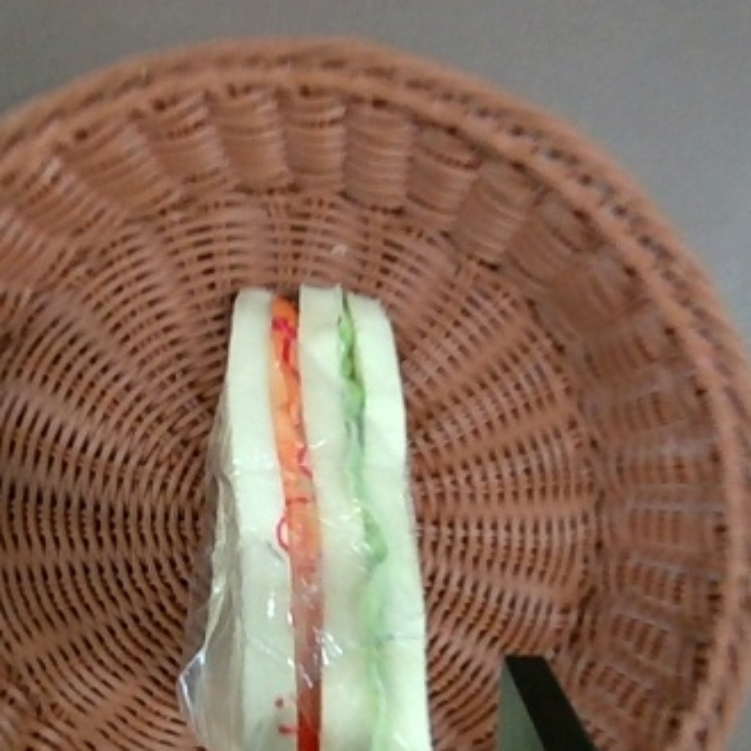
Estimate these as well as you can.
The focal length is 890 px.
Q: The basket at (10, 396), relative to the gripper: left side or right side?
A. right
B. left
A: B
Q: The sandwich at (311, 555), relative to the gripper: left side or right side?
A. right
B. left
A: A
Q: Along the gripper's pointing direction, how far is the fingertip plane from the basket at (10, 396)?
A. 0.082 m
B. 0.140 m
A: B
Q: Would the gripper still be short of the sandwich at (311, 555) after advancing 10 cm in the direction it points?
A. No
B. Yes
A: A
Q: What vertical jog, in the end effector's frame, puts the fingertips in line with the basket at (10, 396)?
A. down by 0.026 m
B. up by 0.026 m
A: B
